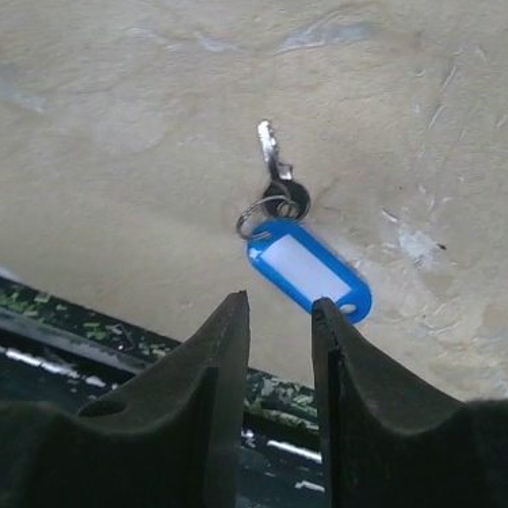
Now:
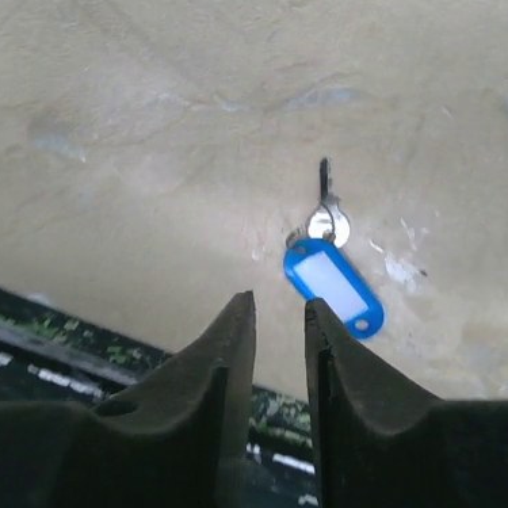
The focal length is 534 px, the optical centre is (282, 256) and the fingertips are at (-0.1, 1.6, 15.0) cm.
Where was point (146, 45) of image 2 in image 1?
out of view
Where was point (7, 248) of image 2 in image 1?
out of view
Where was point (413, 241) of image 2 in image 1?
[433, 210]
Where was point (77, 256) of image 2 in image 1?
[41, 224]
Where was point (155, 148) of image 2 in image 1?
[125, 97]
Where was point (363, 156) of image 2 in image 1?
[377, 108]
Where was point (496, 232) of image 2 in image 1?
out of view
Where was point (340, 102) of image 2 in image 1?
[350, 40]
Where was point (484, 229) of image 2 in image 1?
out of view
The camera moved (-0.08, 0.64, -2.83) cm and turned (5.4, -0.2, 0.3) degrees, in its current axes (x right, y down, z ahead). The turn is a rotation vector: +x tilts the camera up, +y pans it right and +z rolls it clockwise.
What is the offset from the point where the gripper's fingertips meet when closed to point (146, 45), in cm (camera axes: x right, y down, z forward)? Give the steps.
Match in image 1: out of view, so can't triangulate
Depth ≈ 16.8 cm
Right of the camera = (x - centre x) * depth / focal length = (146 - 282) * 16.8 / 534 = -4.3 cm
Down from the camera = (y - centre y) * depth / focal length = (45 - 256) * 16.8 / 534 = -6.6 cm
From the fingertips = (right, down, depth) - fingertips = (-4.3, -6.6, 16.8) - (-0.1, 1.6, 15.0) = (-4.2, -8.2, 1.8) cm
If I closed now, would that point be between the fingertips? no
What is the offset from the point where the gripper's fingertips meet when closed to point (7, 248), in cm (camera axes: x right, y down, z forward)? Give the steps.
Match in image 1: out of view, so can't triangulate
Depth ≈ 20.5 cm
Right of the camera = (x - centre x) * depth / focal length = (7 - 282) * 20.5 / 534 = -10.6 cm
Down from the camera = (y - centre y) * depth / focal length = (248 - 256) * 20.5 / 534 = -0.3 cm
From the fingertips = (right, down, depth) - fingertips = (-10.6, -0.3, 20.5) - (-0.1, 1.6, 15.0) = (-10.5, -1.9, 5.5) cm
If I closed now, would that point be between the fingertips? no
